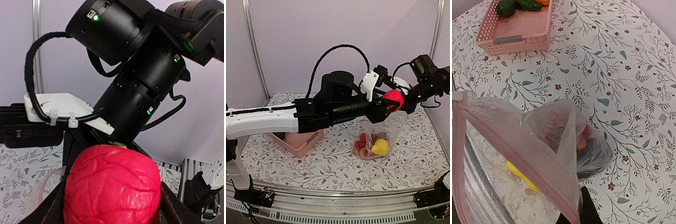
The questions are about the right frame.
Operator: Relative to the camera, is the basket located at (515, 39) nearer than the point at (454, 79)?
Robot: Yes.
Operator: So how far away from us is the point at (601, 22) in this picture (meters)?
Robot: 0.449 m.
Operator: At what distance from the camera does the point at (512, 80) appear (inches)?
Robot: 16.3 in.
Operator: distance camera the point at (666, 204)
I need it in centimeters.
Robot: 30.9 cm.
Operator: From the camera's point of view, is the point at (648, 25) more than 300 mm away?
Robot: Yes.
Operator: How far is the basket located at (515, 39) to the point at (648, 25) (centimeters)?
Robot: 44.0 cm.
